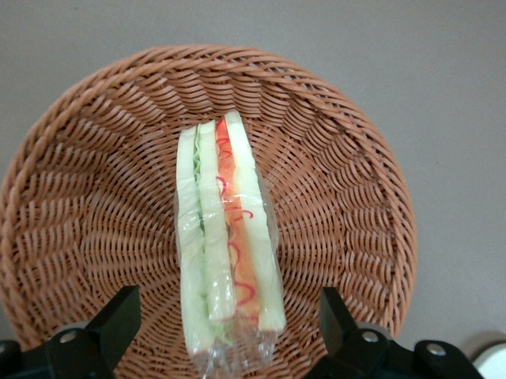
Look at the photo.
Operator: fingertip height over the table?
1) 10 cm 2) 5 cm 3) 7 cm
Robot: 1
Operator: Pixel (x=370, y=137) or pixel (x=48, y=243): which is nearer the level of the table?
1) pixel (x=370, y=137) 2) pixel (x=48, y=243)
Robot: 2
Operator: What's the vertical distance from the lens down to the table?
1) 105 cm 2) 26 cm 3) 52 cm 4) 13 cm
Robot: 2
